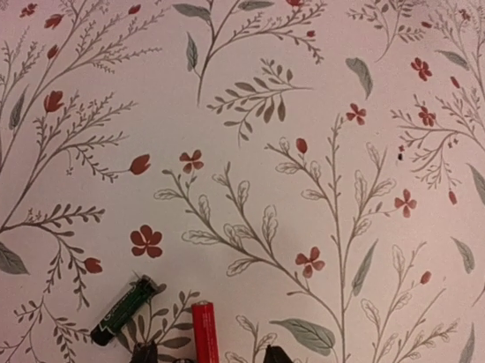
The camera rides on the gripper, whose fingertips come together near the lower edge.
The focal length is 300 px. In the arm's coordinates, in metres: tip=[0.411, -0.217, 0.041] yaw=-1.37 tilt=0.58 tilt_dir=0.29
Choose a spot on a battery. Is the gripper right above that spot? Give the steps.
Battery: pixel (202, 310)
Spot straight below the gripper: (216, 332)
Offset right in the image ≈ -0.006 m
Offset up in the image ≈ 0.010 m
Image right, in the arm's axes = (cos(yaw), sin(yaw)) = (cos(-1.37), sin(-1.37)) = (0.199, -0.980)
Image up, in the arm's axes = (-sin(yaw), cos(yaw)) = (0.980, 0.199)
Move = offset right · image right + offset up · image up = -0.006 · (0.199, -0.980) + 0.010 · (0.980, 0.199) = (0.009, 0.008) m
Target = tip + move = (0.411, -0.217) + (0.009, 0.008) = (0.420, -0.209) m
Distance to move = √(0.009² + 0.008²) = 0.012 m
Lined up (within 0.02 m)? 0.012 < 0.02, so yes
